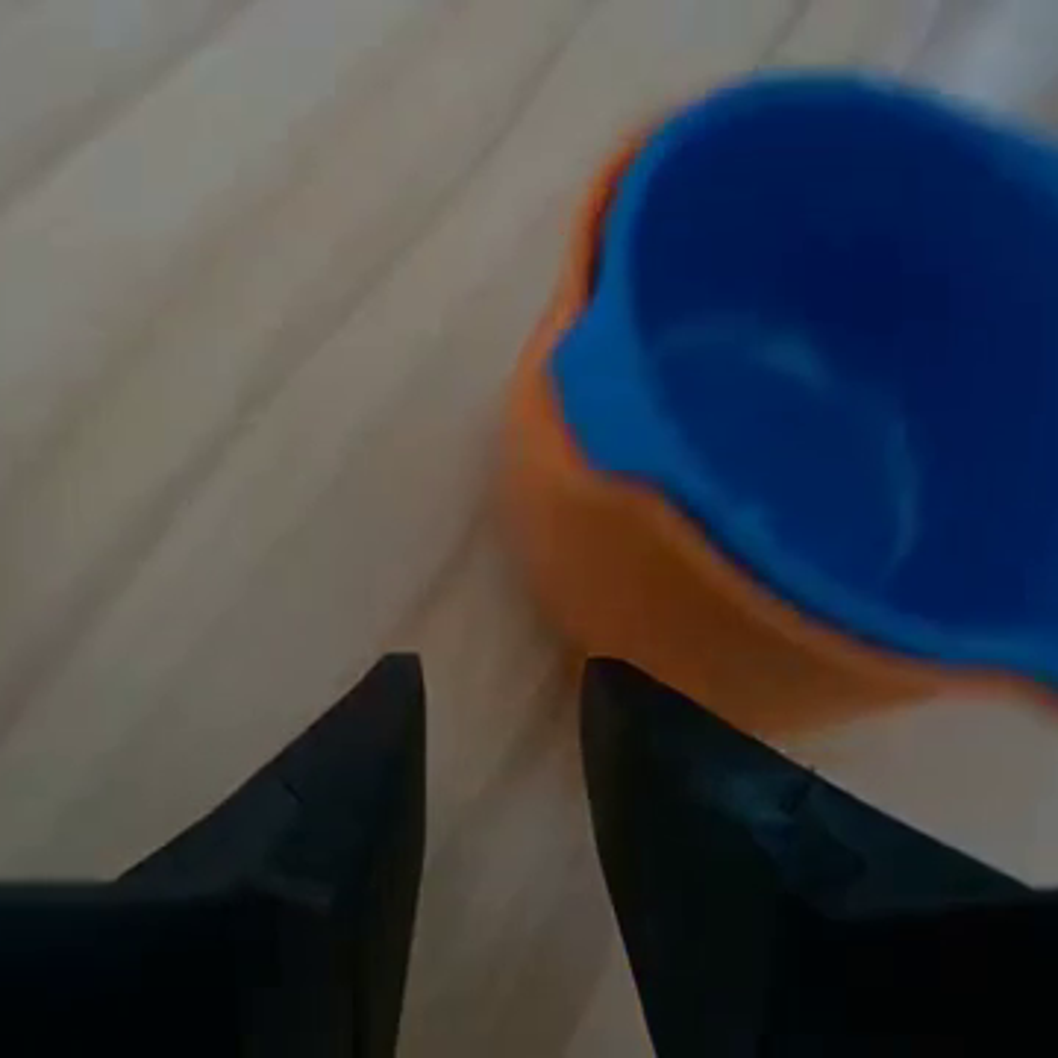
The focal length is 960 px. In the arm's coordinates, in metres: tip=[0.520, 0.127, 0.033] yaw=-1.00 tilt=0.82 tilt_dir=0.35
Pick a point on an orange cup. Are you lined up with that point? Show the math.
Orange cup: at (659, 574)
Going straight down, the gripper lands at: (447, 767)
Offset right in the picture: about 0.015 m
Offset up in the picture: about 0.013 m
Picture right, in the arm's axes = (cos(yaw), sin(yaw)) = (cos(-1.00), sin(-1.00)) = (0.540, -0.841)
Picture up, in the arm's axes = (-sin(yaw), cos(yaw)) = (0.841, 0.540)
Move = offset right * picture right + offset up * picture up = 0.015 * (0.540, -0.841) + 0.013 * (0.841, 0.540) = (0.019, -0.006) m
Target = tip + move = (0.520, 0.127) + (0.019, -0.006) = (0.539, 0.121) m
Length of the move = sqrt(0.019^2 + (-0.006)^2) = 0.01992 m
Lined up (within 0.02 m)? 0.01992 < 0.02, so yes
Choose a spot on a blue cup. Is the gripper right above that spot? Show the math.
Blue cup: at (894, 412)
Going straight down, the gripper lands at: (447, 767)
Offset right in the picture: about 0.065 m
Offset up in the picture: about 0.051 m
Picture right, in the arm's axes = (cos(yaw), sin(yaw)) = (cos(-1.00), sin(-1.00)) = (0.540, -0.841)
Picture up, in the arm's axes = (-sin(yaw), cos(yaw)) = (0.841, 0.540)
Move = offset right * picture right + offset up * picture up = 0.065 * (0.540, -0.841) + 0.051 * (0.841, 0.540) = (0.078, -0.027) m
Target = tip + move = (0.520, 0.127) + (0.078, -0.027) = (0.598, 0.100) m
Length of the move = sqrt(0.078^2 + (-0.027)^2) = 0.083 m
Lined up (within 0.02 m)? 0.083 >= 0.02, so no
